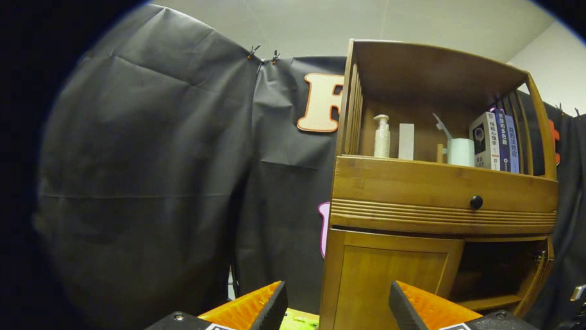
Prompt: Which is closest to the camera between pixel [217, 198] and the shoe cabinet @ [442, 195]?
Response: The shoe cabinet @ [442, 195].

Prompt: Given pixel [189, 95] and pixel [211, 318], return the one closer to the camera.
Response: Pixel [211, 318].

Prompt: Pixel [491, 103] to pixel [200, 153], how far in cm? Round it.
Response: Around 111 cm.

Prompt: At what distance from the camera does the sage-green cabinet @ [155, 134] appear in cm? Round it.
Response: Sage-green cabinet not found.

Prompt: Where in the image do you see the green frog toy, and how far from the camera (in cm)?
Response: Green frog toy not found.

